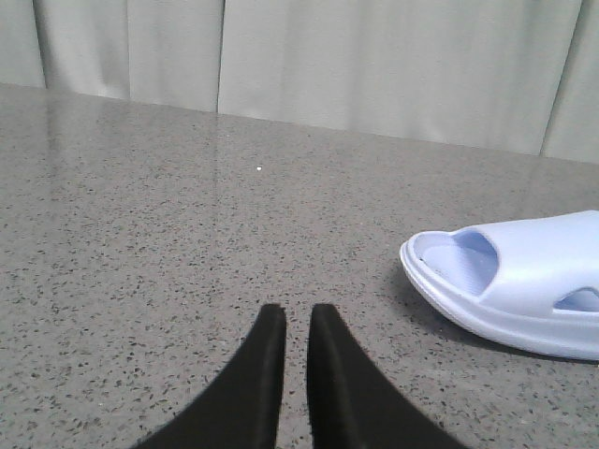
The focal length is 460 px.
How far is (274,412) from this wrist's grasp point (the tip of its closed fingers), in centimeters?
4.5

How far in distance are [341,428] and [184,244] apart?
0.834 feet

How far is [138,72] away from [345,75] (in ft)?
0.874

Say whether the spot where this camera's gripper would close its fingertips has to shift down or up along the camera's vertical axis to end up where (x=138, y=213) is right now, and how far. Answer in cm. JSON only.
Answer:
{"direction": "up", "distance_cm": 2.7}

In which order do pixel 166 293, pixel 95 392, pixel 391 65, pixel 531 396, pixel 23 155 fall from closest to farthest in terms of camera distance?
pixel 95 392
pixel 531 396
pixel 166 293
pixel 23 155
pixel 391 65

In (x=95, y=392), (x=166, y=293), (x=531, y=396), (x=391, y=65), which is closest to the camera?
(x=95, y=392)

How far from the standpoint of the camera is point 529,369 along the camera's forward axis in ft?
0.777

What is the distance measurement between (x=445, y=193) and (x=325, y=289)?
0.739 ft

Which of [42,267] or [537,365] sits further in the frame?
[42,267]

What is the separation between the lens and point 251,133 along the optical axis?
1.822ft

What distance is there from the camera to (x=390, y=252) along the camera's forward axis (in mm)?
331

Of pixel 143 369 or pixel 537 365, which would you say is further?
pixel 537 365

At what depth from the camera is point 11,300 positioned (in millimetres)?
238

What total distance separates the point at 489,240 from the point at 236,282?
150 millimetres

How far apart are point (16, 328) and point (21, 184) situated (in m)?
0.179

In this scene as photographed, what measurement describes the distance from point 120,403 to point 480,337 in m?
0.184

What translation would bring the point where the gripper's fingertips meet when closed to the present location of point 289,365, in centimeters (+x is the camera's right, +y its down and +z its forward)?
(-0.5, 4.2, 10.2)

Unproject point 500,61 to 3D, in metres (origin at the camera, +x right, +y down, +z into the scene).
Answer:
(0.245, -0.177, 0.571)

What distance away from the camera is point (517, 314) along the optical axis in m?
0.237

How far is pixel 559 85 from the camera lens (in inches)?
22.65

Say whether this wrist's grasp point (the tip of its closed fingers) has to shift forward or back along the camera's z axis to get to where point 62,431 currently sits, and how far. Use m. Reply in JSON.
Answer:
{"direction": "forward", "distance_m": 0.058}

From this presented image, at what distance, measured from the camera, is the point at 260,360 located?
8.4cm

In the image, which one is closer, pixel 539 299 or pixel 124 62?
pixel 539 299

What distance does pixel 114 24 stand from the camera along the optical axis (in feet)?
1.848

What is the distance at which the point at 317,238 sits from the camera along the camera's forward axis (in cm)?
33.5

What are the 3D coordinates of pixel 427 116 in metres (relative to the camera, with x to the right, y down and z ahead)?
(0.166, -0.117, 0.605)

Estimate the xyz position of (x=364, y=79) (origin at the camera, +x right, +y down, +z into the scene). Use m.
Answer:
(0.083, -0.162, 0.594)
